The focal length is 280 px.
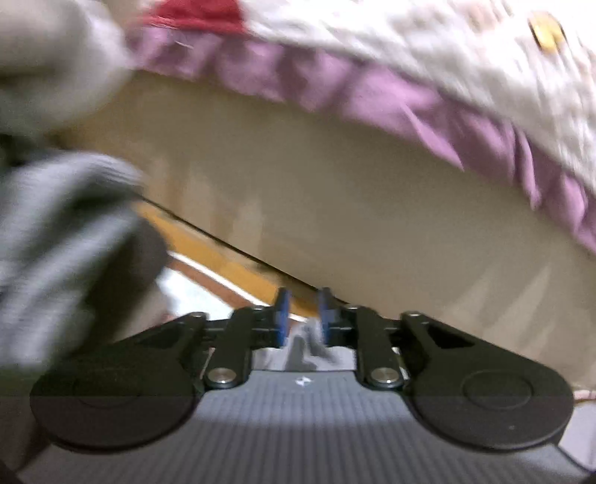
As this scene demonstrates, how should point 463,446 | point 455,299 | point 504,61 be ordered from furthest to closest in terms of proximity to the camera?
point 455,299 → point 504,61 → point 463,446

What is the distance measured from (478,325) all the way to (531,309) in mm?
55

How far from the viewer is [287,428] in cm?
4.4

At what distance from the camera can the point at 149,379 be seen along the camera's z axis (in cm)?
5.3

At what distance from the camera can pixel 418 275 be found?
22.6 centimetres

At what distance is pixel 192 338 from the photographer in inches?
3.06

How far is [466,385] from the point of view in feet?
0.16

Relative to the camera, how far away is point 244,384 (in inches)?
2.28

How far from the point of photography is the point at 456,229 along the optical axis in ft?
0.65

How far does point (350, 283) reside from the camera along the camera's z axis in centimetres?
26.2

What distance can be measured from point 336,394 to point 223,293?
0.20m

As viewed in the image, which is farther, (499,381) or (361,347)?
(361,347)

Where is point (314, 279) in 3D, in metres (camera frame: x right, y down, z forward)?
(0.013, 0.041, 0.275)

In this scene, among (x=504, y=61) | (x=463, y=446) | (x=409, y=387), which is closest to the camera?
(x=463, y=446)

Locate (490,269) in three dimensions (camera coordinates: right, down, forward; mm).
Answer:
(157, 26, 191)

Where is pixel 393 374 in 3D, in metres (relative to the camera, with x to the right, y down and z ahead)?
(0.023, 0.034, 0.060)

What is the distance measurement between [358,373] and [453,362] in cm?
2.6

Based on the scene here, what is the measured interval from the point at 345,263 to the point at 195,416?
0.22 m

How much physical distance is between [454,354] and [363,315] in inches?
1.62

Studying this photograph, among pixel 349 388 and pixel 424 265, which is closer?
pixel 349 388

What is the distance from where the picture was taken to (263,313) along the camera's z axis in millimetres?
108

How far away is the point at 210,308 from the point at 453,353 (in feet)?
0.64

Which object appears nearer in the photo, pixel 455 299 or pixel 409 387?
pixel 409 387
